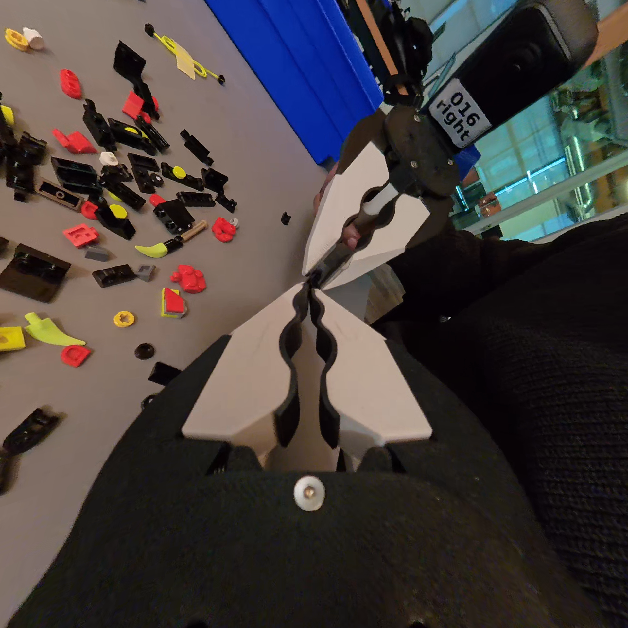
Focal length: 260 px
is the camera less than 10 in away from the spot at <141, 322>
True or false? True.
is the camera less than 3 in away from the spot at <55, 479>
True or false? False.
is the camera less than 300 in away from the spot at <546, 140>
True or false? True.
